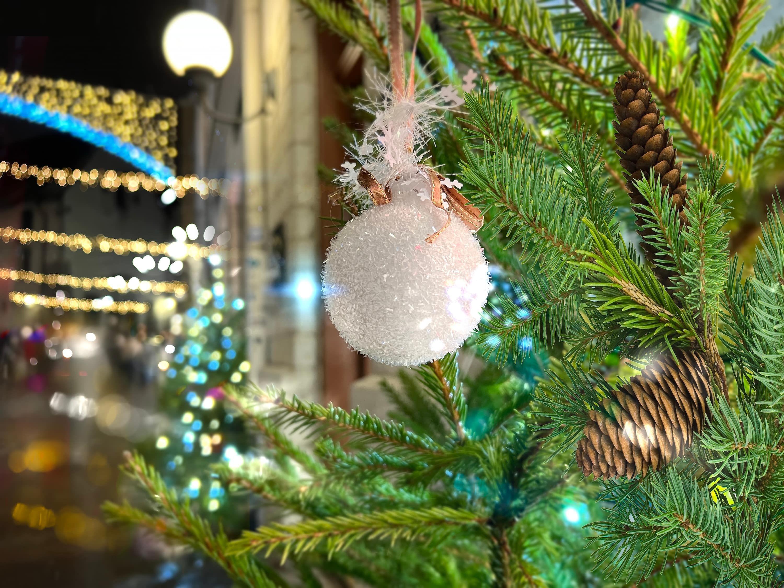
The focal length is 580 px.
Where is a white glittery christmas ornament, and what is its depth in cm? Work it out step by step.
Location: (404, 279)
Endpoints: (401, 364), (409, 174)
Apparent size = √((409 - 401)² + (364 - 174)²) = 190 px
True size ≈ 9.1 cm
Distance = focal length · true size / apparent size = 580 · 9.1 / 190 = 27.8 cm
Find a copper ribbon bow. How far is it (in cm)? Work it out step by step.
Location: (435, 198)
Endpoints: (357, 178), (484, 217)
Apparent size = √((484 - 357)² + (217 - 178)²) = 133 px
True size ≈ 6.6 cm
Distance = focal length · true size / apparent size = 580 · 6.6 / 133 = 28.8 cm
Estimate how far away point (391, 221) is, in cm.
28.0
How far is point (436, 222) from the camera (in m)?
0.28
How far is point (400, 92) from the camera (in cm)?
29.3
